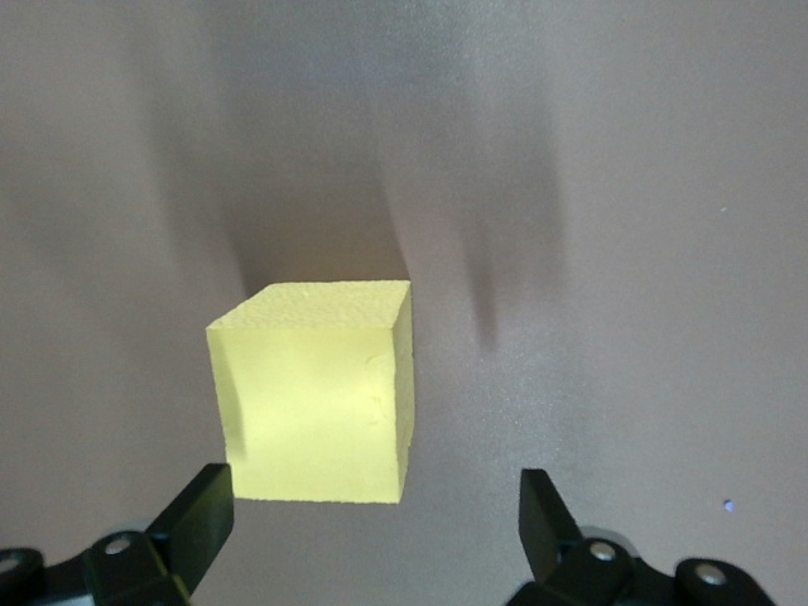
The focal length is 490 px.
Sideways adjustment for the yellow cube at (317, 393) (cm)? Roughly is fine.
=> 2 left
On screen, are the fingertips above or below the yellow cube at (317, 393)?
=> below
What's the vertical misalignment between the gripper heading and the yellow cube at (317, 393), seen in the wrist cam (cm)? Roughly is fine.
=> 4 up
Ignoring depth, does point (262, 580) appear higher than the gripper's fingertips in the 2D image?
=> no
